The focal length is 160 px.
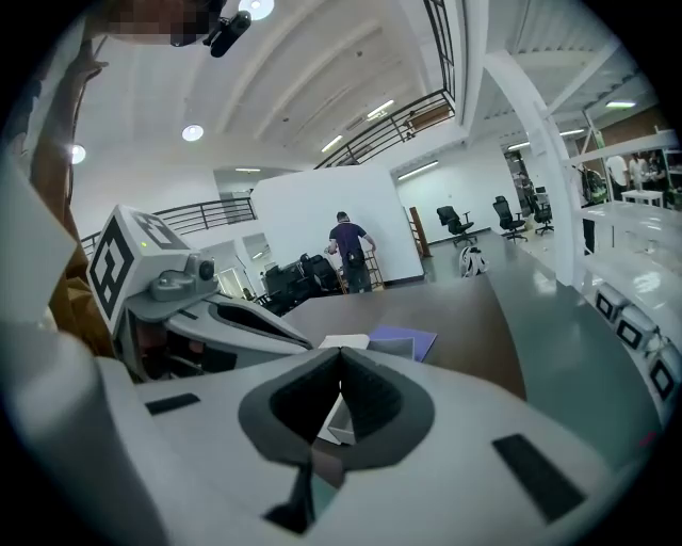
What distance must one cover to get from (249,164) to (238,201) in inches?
65.40

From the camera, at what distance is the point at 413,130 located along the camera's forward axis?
3322 millimetres

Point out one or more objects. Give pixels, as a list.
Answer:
- person (348,251)

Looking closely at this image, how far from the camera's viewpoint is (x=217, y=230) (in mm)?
3890

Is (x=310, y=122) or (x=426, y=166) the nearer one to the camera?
(x=426, y=166)

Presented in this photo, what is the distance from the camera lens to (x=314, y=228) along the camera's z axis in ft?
11.830

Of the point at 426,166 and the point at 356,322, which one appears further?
the point at 426,166

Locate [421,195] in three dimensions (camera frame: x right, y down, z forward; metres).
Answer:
(2.546, -2.365, 4.472)

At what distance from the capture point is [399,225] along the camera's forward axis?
2.685 m

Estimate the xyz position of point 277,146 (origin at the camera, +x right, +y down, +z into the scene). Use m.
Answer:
(-2.801, -5.538, 5.837)

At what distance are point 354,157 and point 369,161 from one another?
725 millimetres

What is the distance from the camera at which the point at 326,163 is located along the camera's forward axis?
5.385m

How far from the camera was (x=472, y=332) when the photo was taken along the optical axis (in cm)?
34.4

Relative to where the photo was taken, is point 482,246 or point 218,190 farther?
point 218,190

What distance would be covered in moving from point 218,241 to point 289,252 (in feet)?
6.891

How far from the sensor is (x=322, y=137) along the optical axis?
21.101 ft

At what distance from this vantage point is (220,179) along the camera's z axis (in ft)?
14.831

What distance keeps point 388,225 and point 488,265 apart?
70.10 inches
